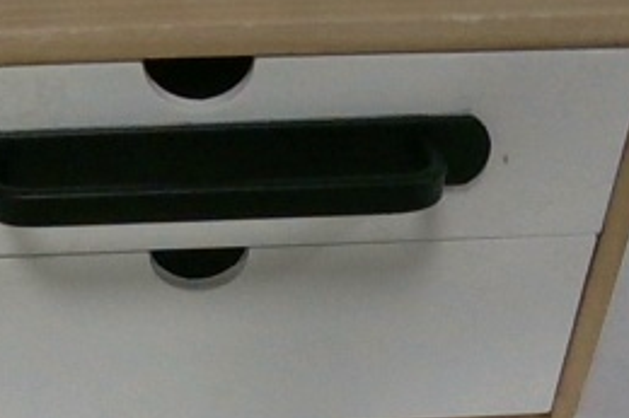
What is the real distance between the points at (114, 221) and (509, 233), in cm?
15.9
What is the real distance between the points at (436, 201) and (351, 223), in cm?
4.1
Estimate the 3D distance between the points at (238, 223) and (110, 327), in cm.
8.5
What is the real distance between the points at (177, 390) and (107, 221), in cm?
9.6
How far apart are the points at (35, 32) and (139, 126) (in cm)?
4.9
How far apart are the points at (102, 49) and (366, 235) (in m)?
0.129
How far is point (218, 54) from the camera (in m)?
0.325
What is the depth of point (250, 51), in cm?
32.4
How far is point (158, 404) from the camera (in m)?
0.430
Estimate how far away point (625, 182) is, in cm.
36.9
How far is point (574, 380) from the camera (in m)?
0.430
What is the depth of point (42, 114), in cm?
33.9
